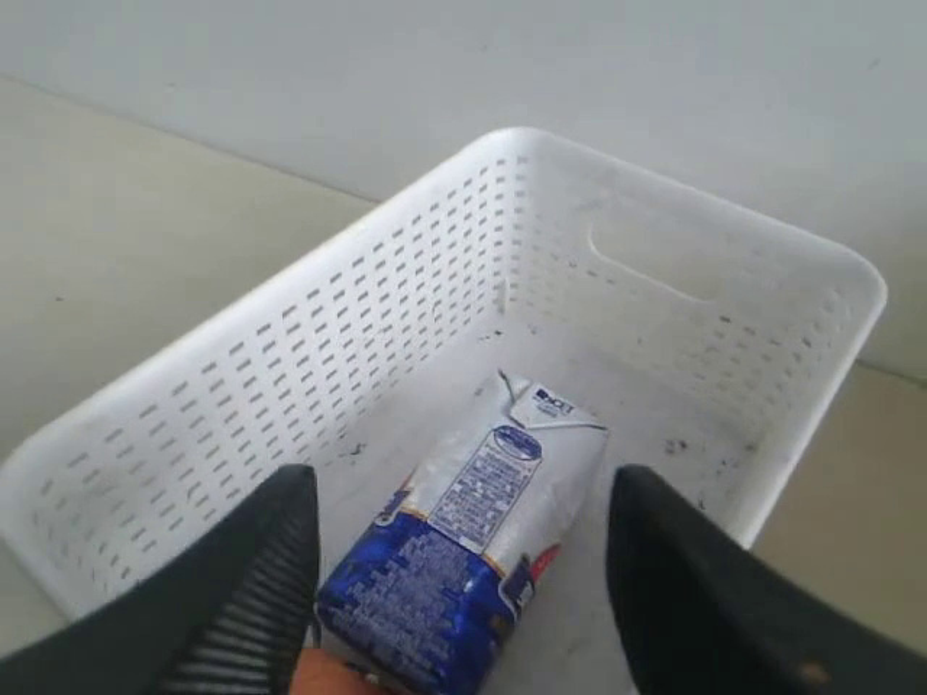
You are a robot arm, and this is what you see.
Operator: What is the projected distance from the fingertips to the milk carton at (464, 545) along the approach direction?
A: 0.059 metres B: 0.032 metres
Robot: A: 0.059 metres
Operator: Please report the up or down distance, in the wrist camera image, between the gripper's pointing line and the milk carton at (464, 545).
A: 0.052 metres down B: 0.052 metres up
Robot: A: 0.052 metres down
